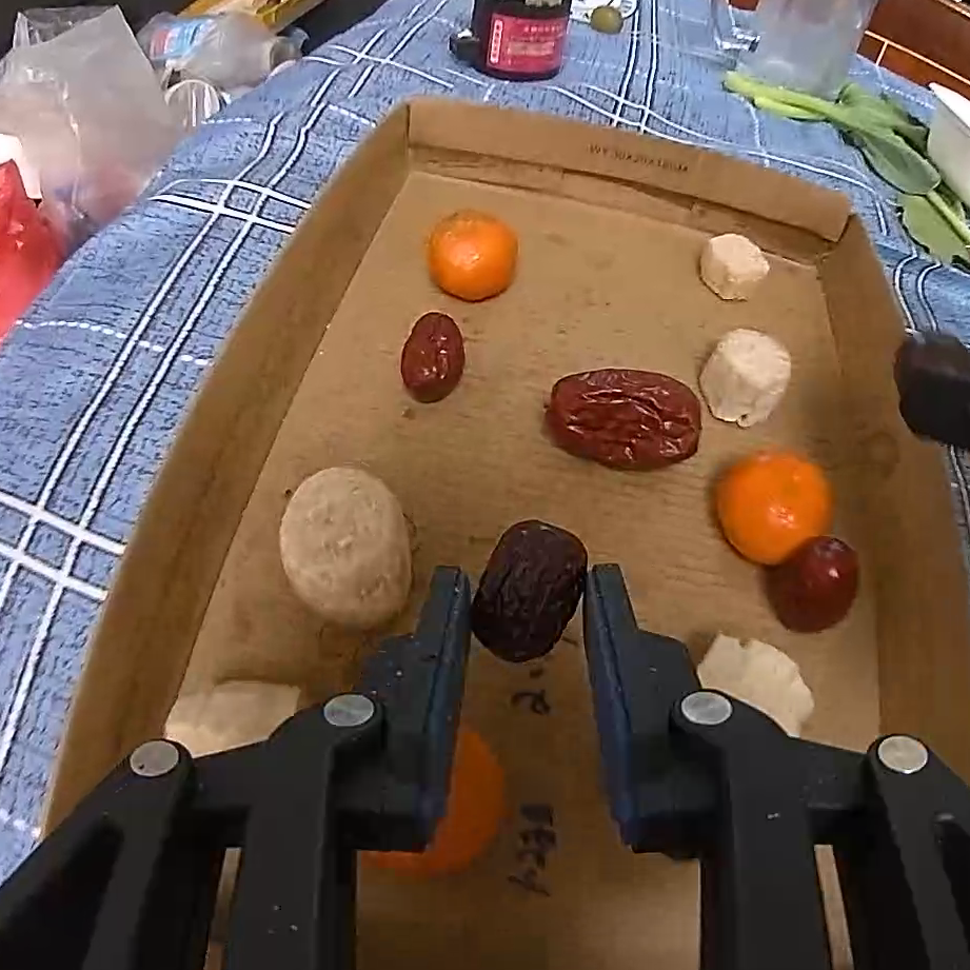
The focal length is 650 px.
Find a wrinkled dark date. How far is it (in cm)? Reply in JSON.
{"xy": [626, 420], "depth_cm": 17.9}
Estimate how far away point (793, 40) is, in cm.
35.8
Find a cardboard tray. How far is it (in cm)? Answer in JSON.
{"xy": [591, 957], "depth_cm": 11.1}
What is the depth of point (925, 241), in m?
0.310
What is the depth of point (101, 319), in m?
0.190
